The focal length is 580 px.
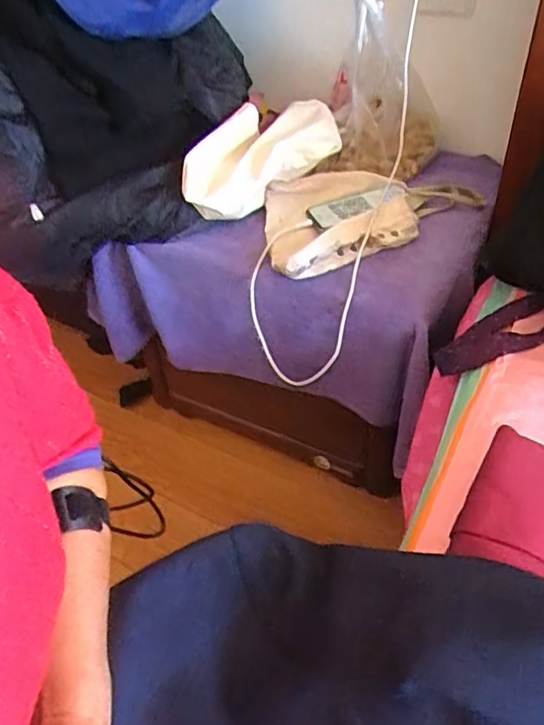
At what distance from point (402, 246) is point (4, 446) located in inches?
25.08

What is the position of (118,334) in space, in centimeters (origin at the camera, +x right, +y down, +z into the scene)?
(-30.0, -5.4, 113.5)

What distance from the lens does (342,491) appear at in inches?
42.88

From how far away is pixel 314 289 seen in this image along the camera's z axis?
854 millimetres

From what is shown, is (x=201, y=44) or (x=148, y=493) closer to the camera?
(x=148, y=493)

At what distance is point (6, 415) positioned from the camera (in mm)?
278

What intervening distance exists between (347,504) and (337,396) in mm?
212

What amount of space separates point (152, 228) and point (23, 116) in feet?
0.836

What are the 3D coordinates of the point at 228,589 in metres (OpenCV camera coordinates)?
(-0.033, 0.173, 0.440)

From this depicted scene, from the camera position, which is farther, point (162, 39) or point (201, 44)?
point (201, 44)

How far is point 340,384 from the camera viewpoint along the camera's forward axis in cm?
101.1

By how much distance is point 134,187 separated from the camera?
0.902 meters

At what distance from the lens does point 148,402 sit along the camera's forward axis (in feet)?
4.094

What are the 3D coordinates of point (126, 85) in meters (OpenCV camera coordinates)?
(-0.234, -0.445, 0.931)

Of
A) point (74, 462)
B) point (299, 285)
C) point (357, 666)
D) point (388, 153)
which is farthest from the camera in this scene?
point (388, 153)

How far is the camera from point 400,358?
0.914 m

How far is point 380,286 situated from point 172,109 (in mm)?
423

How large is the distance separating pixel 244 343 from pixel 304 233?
203mm

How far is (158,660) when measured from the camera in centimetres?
42.1

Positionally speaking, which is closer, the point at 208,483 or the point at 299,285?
the point at 299,285

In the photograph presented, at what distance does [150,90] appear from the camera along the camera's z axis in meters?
0.908

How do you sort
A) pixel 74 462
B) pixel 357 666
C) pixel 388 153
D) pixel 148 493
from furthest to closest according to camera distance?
pixel 388 153
pixel 148 493
pixel 74 462
pixel 357 666

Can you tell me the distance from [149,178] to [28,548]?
0.721m
